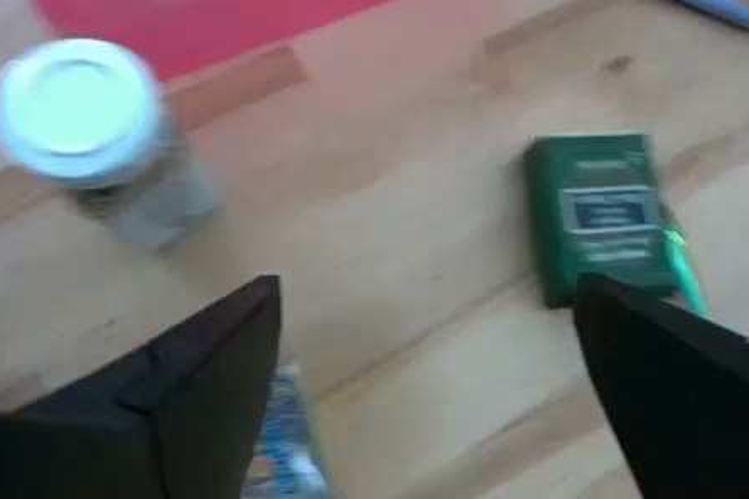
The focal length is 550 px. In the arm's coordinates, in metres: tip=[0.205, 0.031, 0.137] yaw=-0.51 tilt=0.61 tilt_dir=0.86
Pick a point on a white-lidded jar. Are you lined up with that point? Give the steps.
White-lidded jar: at (88, 130)
Where the gripper would land if it went straight down: (358, 320)
Gap right in the image ≈ -0.087 m
Gap up in the image ≈ 0.050 m
Image right, in the arm's axes = (cos(yaw), sin(yaw)) = (cos(-0.51), sin(-0.51)) = (0.873, -0.488)
Image up, in the arm's axes = (-sin(yaw), cos(yaw)) = (0.488, 0.873)
Move = gap right × image right + gap up × image up = -0.087 × (0.873, -0.488) + 0.050 × (0.488, 0.873) = (-0.052, 0.086) m
New position = tip + move = (0.205, 0.031) + (-0.052, 0.086) = (0.153, 0.117) m
Length of the move = √((-0.052)² + 0.086²) = 0.100 m
Lined up (within 0.02 m)? 0.100 ≥ 0.02, so no
